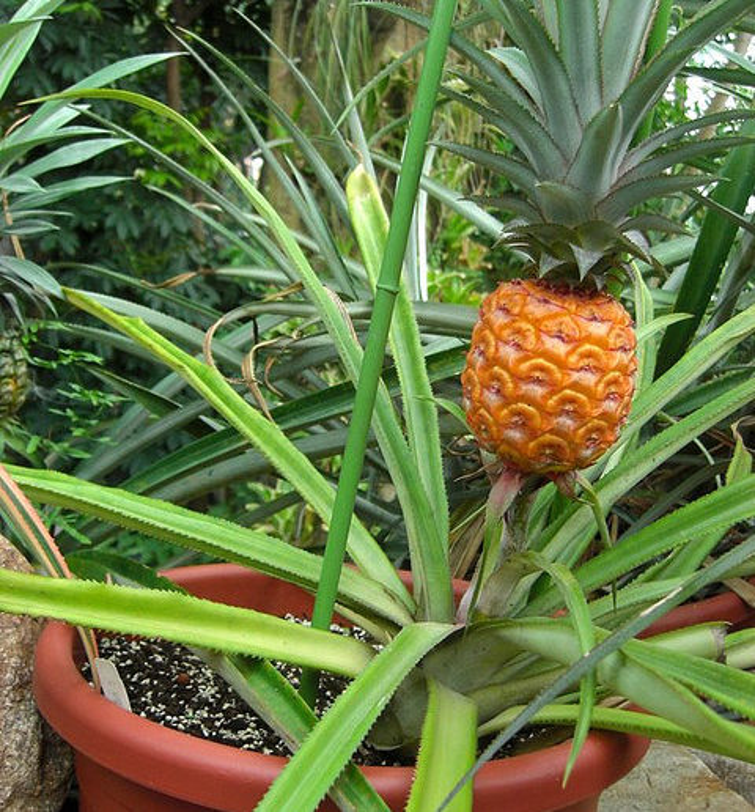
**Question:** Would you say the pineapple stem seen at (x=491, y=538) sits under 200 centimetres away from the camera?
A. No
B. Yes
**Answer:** B. Yes

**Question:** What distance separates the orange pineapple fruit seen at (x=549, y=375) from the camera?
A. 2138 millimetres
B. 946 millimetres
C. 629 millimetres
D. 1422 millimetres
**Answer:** B. 946 millimetres

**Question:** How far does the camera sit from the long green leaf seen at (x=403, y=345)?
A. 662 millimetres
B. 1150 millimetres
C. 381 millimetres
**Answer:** B. 1150 millimetres

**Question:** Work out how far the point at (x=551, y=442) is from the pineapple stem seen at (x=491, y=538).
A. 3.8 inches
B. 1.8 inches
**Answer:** A. 3.8 inches

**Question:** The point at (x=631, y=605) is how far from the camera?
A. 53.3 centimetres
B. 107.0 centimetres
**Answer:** B. 107.0 centimetres

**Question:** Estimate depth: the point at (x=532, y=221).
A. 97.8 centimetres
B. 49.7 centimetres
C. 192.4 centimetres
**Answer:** A. 97.8 centimetres

